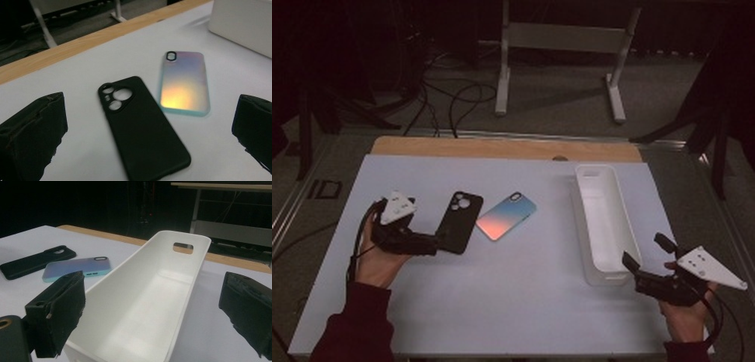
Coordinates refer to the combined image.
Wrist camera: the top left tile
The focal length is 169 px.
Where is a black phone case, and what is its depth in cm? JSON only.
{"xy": [143, 132], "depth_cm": 21.6}
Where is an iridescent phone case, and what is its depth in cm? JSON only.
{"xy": [184, 82], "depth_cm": 28.3}
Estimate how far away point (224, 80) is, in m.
0.286
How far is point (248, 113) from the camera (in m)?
0.079
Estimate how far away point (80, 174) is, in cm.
19.4
